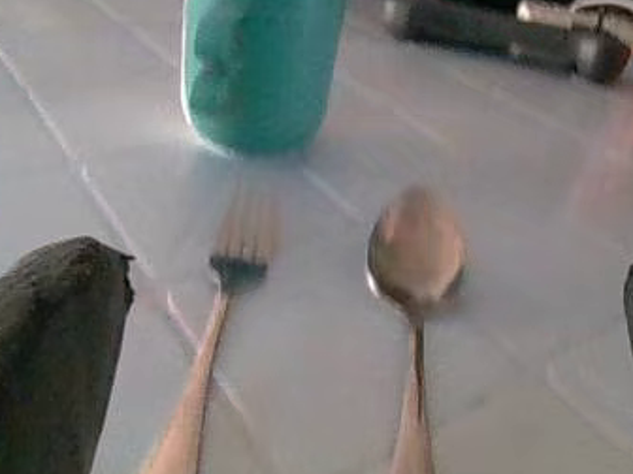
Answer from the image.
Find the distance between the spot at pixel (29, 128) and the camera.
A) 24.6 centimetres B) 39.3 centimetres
B)
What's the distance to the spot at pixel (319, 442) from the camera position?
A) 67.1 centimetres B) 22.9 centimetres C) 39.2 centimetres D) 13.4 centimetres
B)
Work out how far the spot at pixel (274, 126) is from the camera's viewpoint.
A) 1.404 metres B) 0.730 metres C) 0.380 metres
C)
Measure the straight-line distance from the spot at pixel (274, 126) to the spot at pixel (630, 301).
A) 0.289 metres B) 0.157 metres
A)
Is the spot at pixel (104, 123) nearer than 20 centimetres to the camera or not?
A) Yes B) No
B)
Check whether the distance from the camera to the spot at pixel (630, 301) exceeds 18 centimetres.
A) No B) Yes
A)
